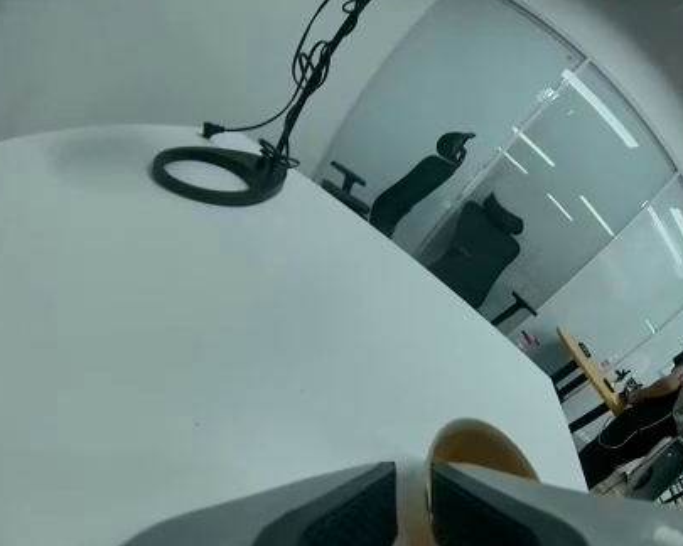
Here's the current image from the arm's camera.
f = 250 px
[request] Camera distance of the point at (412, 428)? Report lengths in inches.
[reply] 6.4 in
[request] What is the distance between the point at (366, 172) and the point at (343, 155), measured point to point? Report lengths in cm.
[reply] 23.6 cm
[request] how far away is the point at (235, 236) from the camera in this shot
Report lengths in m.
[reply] 0.257 m
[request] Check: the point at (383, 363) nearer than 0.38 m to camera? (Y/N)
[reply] Y
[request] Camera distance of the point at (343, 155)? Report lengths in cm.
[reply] 203.6 cm
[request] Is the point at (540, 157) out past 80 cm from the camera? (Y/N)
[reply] Y
